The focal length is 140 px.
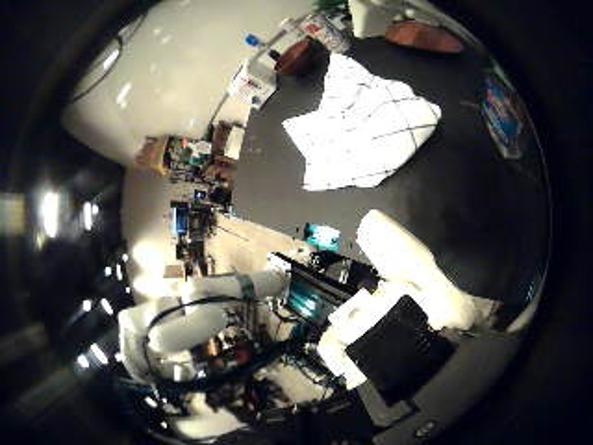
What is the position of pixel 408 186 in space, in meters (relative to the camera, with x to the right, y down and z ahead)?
(0.178, -0.052, 0.184)

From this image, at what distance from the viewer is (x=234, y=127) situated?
1.041 m

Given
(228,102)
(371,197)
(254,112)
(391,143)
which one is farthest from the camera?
(228,102)

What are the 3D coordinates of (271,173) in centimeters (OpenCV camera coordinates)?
(-8.5, -15.3, 45.5)

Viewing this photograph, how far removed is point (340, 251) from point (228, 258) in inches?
118.46

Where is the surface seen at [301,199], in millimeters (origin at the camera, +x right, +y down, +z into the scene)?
(11, -49, 351)

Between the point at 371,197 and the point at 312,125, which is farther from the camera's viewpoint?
the point at 312,125

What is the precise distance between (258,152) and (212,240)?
4.053m

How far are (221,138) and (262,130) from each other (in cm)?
89.7

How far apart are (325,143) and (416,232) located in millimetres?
245

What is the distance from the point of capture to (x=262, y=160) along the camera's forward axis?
0.509 meters

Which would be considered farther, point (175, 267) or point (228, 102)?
point (175, 267)

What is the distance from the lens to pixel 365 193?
0.776ft

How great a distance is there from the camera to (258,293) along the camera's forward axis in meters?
0.387

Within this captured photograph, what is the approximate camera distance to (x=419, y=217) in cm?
17.0

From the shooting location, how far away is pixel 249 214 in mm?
552

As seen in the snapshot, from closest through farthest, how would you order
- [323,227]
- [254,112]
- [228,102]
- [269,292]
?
[323,227]
[269,292]
[254,112]
[228,102]

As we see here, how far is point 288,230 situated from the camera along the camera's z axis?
0.378 metres

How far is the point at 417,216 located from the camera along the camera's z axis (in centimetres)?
17.2

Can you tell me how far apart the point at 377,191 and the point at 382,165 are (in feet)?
0.175

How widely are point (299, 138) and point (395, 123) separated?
0.823 feet

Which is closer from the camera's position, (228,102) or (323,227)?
(323,227)

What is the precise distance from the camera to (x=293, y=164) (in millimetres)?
380
